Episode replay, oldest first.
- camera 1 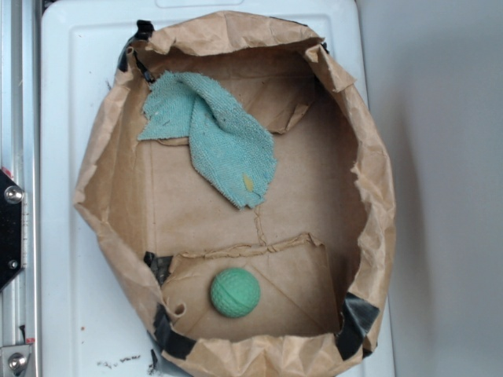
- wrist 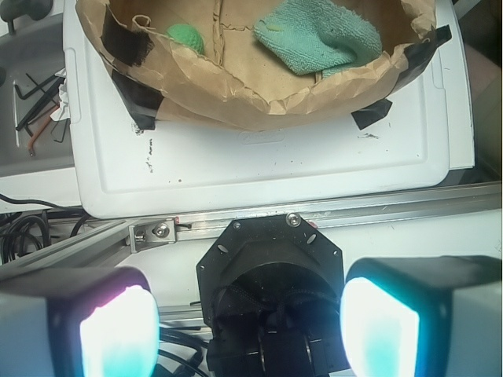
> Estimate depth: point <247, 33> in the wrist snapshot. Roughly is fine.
approximately 245 mm
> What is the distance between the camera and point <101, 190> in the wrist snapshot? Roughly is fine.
approximately 272 mm
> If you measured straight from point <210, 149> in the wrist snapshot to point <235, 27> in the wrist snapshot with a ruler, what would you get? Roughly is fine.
approximately 120 mm
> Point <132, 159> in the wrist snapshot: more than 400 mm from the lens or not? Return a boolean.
false
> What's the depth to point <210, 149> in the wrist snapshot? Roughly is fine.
approximately 268 mm
